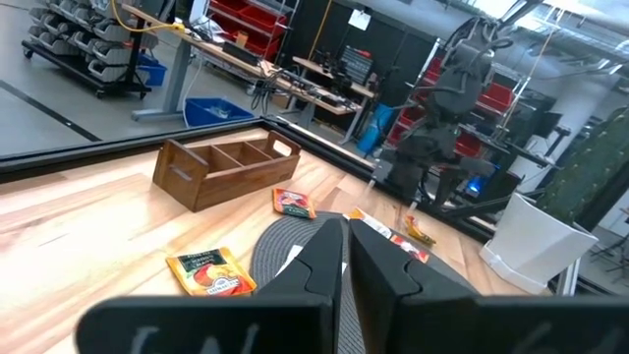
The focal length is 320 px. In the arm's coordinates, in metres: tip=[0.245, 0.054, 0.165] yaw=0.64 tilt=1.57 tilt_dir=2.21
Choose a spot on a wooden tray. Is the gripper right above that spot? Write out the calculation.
Wooden tray: pixel (237, 176)
Going straight down, the gripper lands: below the image
Error right in the image ~ -0.071 m
Error up in the image ~ 0.311 m
Image right, in the arm's axes = (cos(yaw), sin(yaw)) = (cos(0.64), sin(0.64)) = (0.802, 0.597)
Image up, in the arm's axes = (-sin(yaw), cos(yaw)) = (-0.597, 0.802)
Move = error right * image right + error up * image up = -0.071 * (0.802, 0.597) + 0.311 * (-0.597, 0.802) = (-0.243, 0.207) m
Goal = tip + move = (0.245, 0.054) + (-0.243, 0.207) = (0.002, 0.261) m
Length of the move = sqrt((-0.243)**2 + 0.207**2) = 0.319 m
Lined up (within 0.02 m)? 0.319 >= 0.02, so no
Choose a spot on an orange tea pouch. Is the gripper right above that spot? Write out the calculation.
Orange tea pouch: pixel (291, 203)
Going straight down, the gripper lands: below the image
Error right in the image ~ 0.016 m
Error up in the image ~ 0.360 m
Image right, in the arm's axes = (cos(yaw), sin(yaw)) = (cos(0.64), sin(0.64)) = (0.802, 0.597)
Image up, in the arm's axes = (-sin(yaw), cos(yaw)) = (-0.597, 0.802)
Move = error right * image right + error up * image up = 0.016 * (0.802, 0.597) + 0.360 * (-0.597, 0.802) = (-0.202, 0.298) m
Goal = tip + move = (0.245, 0.054) + (-0.202, 0.298) = (0.043, 0.352) m
Length of the move = sqrt((-0.202)**2 + 0.298**2) = 0.360 m
Lined up (within 0.02 m)? 0.360 >= 0.02, so no
